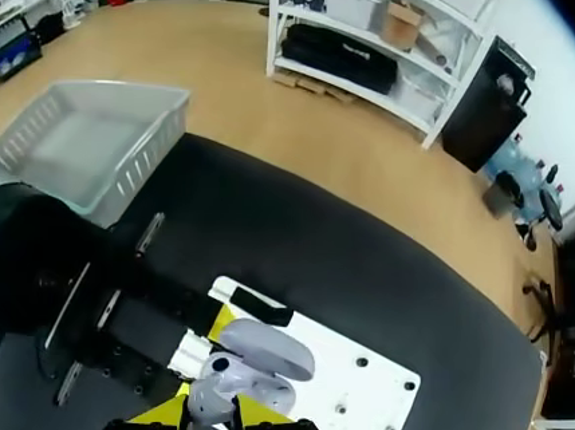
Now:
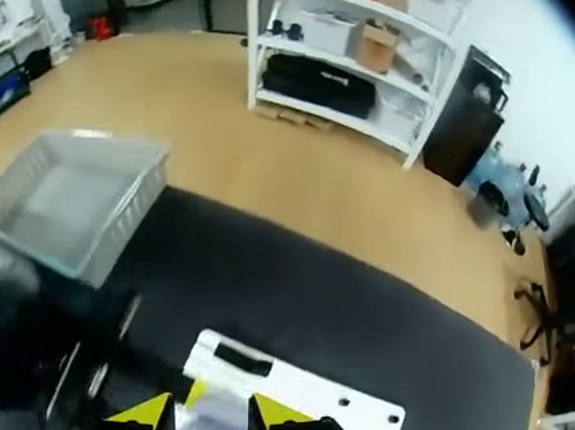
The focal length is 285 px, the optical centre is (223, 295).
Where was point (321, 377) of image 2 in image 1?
[339, 334]
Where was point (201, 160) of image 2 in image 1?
[217, 121]
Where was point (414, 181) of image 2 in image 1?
[432, 161]
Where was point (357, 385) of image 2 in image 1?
[374, 346]
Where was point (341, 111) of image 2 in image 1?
[361, 85]
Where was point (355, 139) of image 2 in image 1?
[375, 114]
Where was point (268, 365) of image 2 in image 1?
[287, 315]
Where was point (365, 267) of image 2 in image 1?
[386, 227]
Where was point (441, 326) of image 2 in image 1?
[458, 297]
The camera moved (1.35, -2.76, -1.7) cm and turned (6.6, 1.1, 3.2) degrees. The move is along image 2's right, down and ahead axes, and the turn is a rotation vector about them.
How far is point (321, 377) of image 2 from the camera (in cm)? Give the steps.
Match in image 1: (339, 334)
Lens distortion: too large to triangulate
Depth ≈ 33.3 cm
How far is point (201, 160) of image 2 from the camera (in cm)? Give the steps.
Match in image 1: (217, 121)
Lens distortion: too large to triangulate
Depth ≈ 148.7 cm
